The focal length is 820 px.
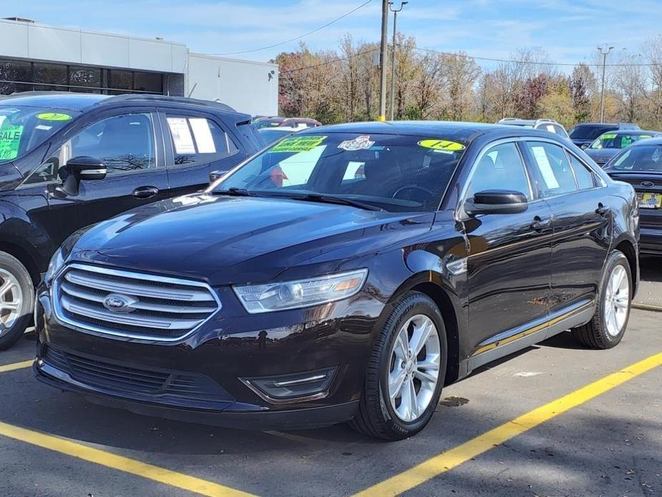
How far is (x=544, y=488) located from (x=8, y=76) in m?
31.8

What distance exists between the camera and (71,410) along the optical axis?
445 cm

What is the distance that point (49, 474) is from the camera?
3.61 meters

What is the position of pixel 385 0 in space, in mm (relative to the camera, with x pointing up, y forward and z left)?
(9995, 33000, -2192)

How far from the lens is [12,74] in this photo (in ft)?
104

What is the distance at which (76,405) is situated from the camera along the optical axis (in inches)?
178

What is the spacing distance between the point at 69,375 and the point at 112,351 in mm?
370

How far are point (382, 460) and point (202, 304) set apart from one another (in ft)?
3.77

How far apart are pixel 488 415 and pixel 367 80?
187 ft

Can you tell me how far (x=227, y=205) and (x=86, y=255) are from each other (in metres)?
0.97

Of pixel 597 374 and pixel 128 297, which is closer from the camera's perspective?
pixel 128 297

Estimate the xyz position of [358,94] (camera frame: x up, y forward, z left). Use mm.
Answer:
(11390, 60469, -2008)

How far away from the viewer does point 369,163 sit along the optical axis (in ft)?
16.6

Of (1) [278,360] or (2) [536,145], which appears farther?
(2) [536,145]

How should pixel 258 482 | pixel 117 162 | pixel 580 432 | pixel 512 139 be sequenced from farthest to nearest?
pixel 117 162, pixel 512 139, pixel 580 432, pixel 258 482

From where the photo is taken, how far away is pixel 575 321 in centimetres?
578

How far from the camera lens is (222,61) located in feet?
128

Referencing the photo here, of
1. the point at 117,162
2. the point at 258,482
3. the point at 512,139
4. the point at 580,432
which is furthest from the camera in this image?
the point at 117,162

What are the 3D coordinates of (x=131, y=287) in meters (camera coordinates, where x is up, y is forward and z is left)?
(-0.18, 3.75, 0.92)

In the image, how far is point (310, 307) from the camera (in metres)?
3.65

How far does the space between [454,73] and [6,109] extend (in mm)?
53110

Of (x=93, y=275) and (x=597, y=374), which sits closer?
(x=93, y=275)

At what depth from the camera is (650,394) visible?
5.12 m
